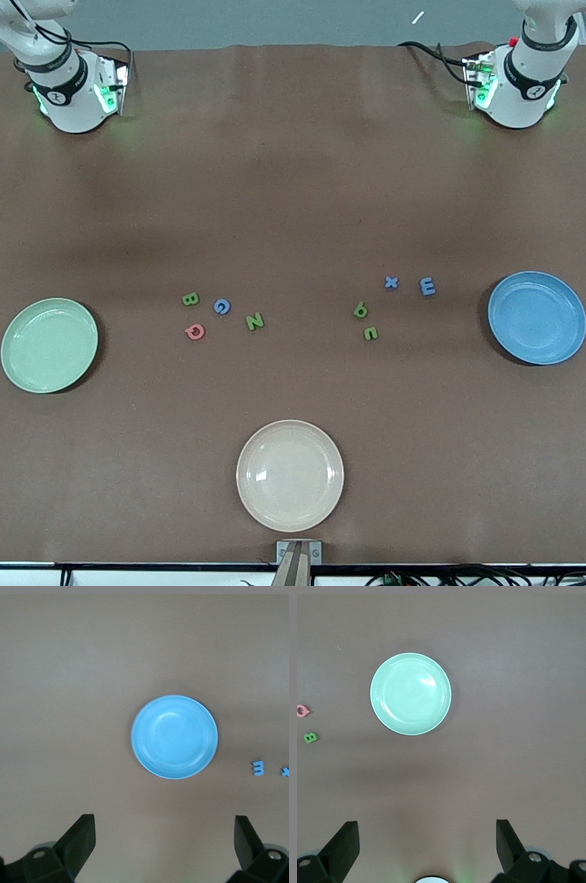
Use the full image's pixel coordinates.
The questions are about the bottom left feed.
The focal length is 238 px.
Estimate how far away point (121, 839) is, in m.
0.631
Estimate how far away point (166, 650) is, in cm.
53.8
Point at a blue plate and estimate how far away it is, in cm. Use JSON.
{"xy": [174, 737], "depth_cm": 57.3}
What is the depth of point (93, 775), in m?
0.594
